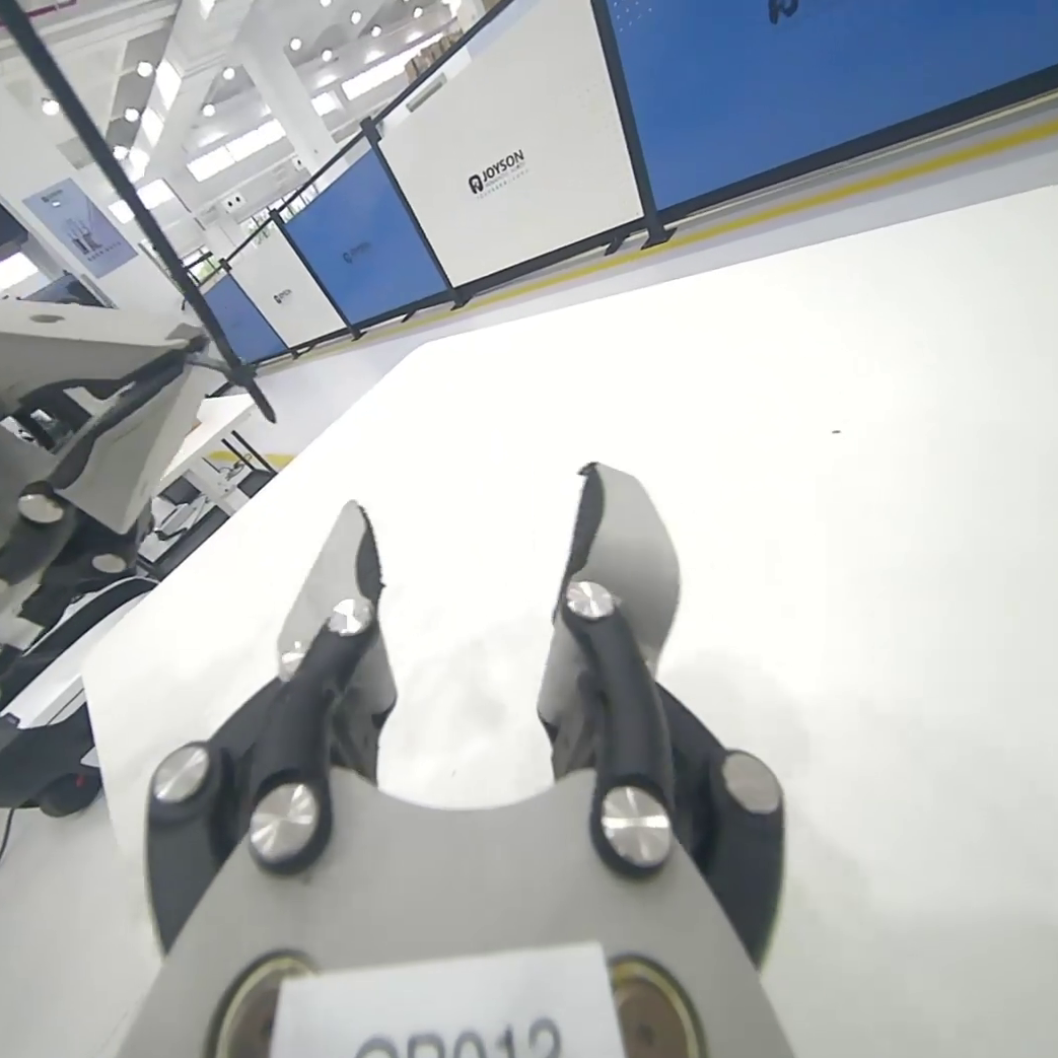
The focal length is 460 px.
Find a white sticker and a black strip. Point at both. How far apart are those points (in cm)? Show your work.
White sticker: at (538, 1009), depth ≈ 4.2 cm
Black strip: at (659, 235), depth ≈ 204.5 cm
Gap in the image plane ≈ 151.0 cm
Depth gap = 204.5 - 4.2 = 200.3 cm
Total distance = √(gap in the image plane² + depth gap²) = √(151.0² + 200.3²) = 250.8 cm
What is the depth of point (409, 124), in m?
2.26
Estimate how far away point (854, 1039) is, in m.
0.10
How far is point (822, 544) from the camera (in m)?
0.19
